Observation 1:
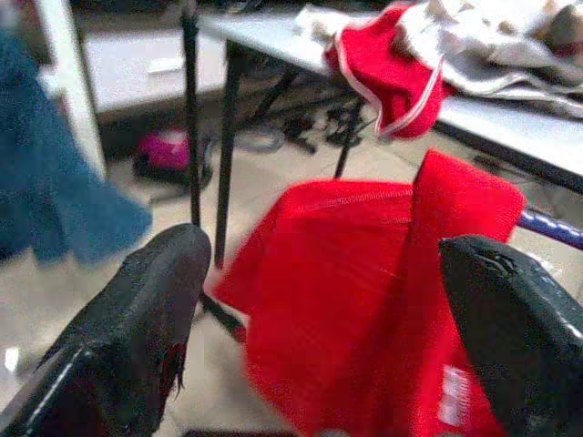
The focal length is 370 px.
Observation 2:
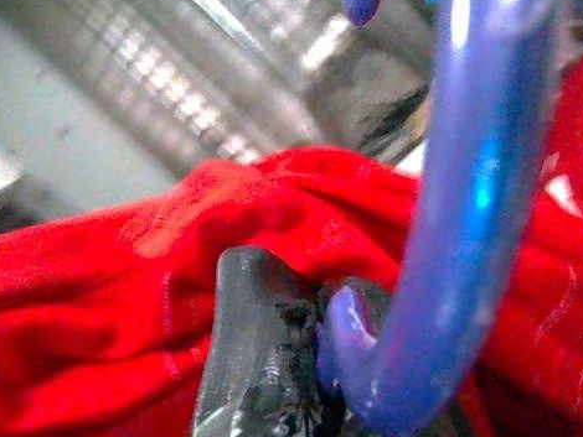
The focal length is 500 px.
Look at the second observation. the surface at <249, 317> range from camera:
2.6 in
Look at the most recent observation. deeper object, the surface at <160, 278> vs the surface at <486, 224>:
the surface at <160, 278>
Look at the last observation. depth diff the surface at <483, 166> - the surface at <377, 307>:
-0.8 in
